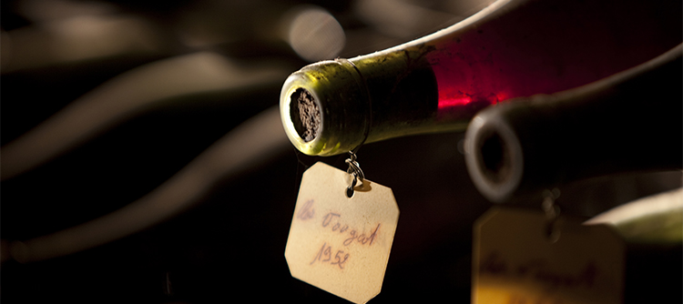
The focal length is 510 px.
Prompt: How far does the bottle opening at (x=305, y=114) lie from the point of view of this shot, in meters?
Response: 0.165 meters

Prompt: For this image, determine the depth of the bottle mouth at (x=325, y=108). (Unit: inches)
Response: 5.9 inches

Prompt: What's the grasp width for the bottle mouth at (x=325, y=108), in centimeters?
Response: 2.9 centimeters

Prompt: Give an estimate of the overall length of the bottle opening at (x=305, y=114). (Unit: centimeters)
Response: 1.7 centimeters

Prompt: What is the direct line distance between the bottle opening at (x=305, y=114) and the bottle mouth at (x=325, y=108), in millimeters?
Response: 17 millimeters

